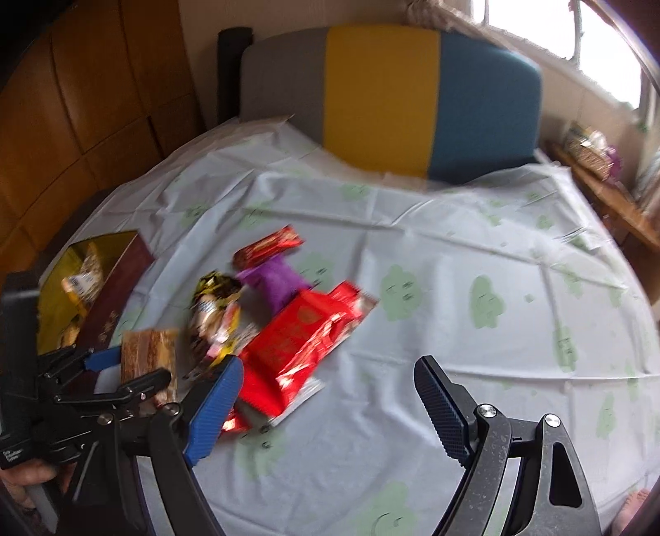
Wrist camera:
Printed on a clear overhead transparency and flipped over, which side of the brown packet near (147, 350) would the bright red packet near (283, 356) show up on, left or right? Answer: Left.
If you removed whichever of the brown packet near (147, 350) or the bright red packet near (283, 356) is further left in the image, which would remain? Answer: The bright red packet.
